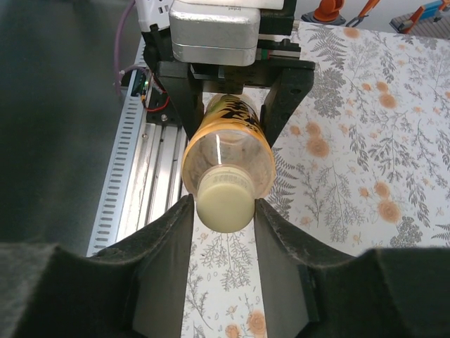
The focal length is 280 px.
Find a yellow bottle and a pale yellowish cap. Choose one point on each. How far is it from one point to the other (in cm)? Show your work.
Yellow bottle: at (228, 162), depth ≈ 15.6 cm
Pale yellowish cap: at (226, 195), depth ≈ 13.7 cm
Offset in the image plane ≈ 1.7 cm
Depth offset = 15.6 - 13.7 = 1.9 cm
Total distance = √(offset in the image plane² + depth offset²) = √(1.7² + 1.9²) = 2.5 cm
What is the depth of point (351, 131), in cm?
57.1
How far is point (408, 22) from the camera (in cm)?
76.0
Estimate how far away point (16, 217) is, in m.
0.440
